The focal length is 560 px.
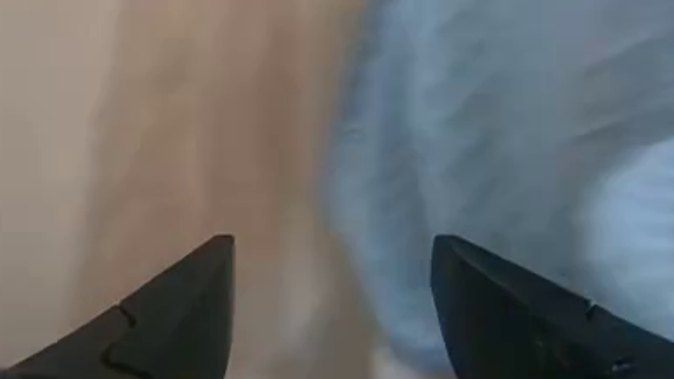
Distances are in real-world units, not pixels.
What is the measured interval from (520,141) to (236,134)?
0.067m

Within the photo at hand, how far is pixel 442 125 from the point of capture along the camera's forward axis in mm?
134

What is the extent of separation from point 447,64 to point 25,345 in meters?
0.112

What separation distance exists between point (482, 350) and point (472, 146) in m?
0.058

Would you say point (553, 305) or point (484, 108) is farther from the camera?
point (484, 108)

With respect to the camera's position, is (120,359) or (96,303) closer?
(120,359)

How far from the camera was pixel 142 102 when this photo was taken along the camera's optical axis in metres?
0.130

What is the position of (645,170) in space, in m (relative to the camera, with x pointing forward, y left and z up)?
(0.141, -0.073, 0.005)

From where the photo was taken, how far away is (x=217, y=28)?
142 mm

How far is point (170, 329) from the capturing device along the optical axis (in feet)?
0.217

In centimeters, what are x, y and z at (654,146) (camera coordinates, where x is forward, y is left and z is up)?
(14.4, -7.7, 1.1)

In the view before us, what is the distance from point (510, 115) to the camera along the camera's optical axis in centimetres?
13.7

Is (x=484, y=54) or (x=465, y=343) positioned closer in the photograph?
(x=465, y=343)

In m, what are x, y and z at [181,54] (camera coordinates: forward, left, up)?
(0.137, 0.039, 0.034)

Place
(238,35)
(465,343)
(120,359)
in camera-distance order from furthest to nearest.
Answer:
(238,35) > (465,343) > (120,359)

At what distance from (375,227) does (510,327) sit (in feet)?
0.178

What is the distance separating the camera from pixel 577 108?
0.141 meters

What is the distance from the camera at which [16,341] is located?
10.6 cm

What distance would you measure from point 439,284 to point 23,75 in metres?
0.103

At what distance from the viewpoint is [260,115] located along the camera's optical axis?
0.453ft

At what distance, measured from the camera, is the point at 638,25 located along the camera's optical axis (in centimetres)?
15.1

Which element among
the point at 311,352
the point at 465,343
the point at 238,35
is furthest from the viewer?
the point at 238,35

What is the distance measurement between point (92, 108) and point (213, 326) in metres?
0.069
